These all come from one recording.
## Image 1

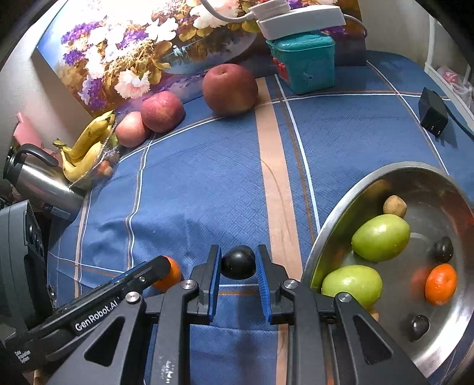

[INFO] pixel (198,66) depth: 24.7cm.
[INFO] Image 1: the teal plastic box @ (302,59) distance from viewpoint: 16.4cm.
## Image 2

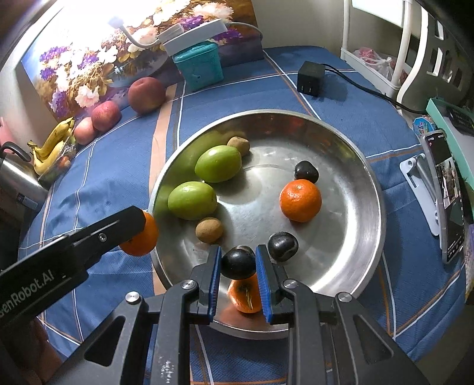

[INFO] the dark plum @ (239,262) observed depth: 11.9cm.
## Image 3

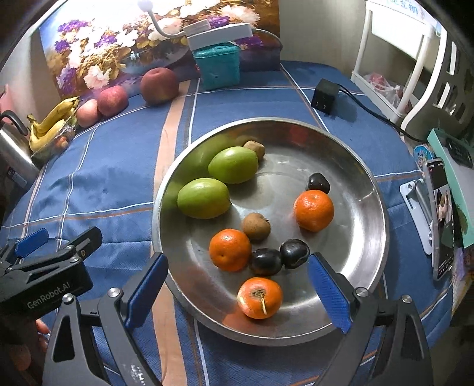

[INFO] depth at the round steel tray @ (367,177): 16.4cm.
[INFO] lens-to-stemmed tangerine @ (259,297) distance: 12.4cm.
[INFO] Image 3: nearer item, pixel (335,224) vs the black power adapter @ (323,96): Pixel (335,224).
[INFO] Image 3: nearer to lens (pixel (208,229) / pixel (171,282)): Pixel (171,282).
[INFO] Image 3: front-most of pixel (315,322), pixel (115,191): Pixel (315,322).
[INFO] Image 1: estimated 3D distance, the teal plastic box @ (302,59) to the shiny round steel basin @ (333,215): 19.5cm.
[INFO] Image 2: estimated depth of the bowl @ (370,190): 14.3cm.
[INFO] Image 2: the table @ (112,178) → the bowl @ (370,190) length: 35.5cm.
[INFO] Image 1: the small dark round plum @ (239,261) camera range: 11.6cm.
